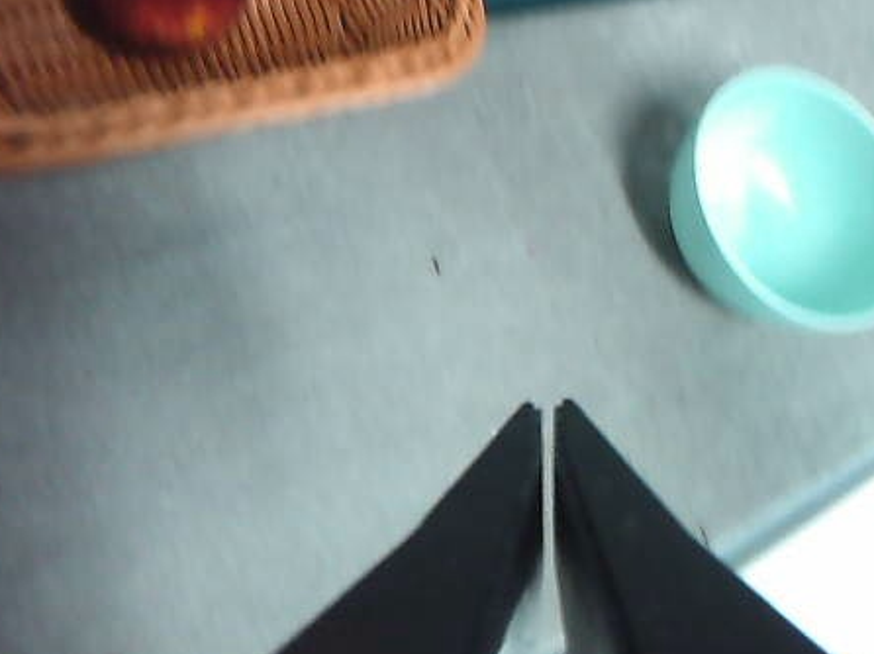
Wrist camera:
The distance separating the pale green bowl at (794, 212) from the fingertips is 35.7 centimeters.
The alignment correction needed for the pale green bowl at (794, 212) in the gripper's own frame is 12.5 centimeters to the right and 8.8 centimeters down.
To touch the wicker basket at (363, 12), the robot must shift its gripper 7.7 centimeters to the left, 2.1 centimeters up and 26.3 centimeters forward.
